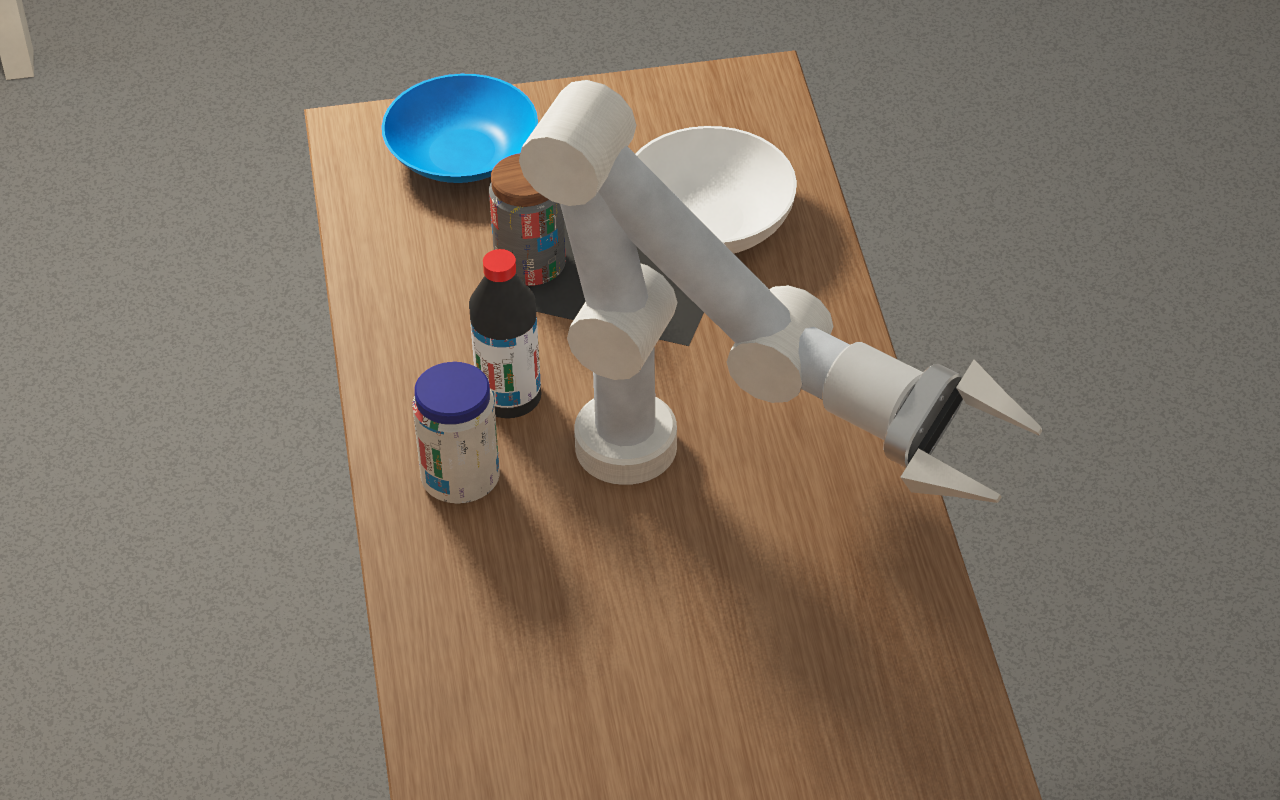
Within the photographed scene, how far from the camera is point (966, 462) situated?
144.69 inches

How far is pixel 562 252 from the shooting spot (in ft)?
8.715

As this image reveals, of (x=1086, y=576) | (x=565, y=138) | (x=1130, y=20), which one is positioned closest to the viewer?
(x=565, y=138)

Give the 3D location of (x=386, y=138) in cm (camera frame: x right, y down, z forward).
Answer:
(-26.3, -27.2, 276.1)

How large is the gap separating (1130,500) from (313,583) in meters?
1.112

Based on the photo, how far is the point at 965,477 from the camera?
230.4 cm

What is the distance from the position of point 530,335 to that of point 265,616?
1.154 m

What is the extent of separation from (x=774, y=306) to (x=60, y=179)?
2.019 metres

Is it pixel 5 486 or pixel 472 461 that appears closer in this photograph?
pixel 472 461

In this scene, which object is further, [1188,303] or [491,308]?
[1188,303]

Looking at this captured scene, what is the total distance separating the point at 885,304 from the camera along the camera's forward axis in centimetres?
389.0

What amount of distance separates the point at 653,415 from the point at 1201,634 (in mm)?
1264

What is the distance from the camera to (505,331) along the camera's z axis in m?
2.456

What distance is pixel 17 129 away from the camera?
13.742 ft

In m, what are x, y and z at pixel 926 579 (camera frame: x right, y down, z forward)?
(0.258, 0.162, 2.398)

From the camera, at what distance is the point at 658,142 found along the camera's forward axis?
2738 mm

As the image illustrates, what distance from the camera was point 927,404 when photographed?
2.321 metres
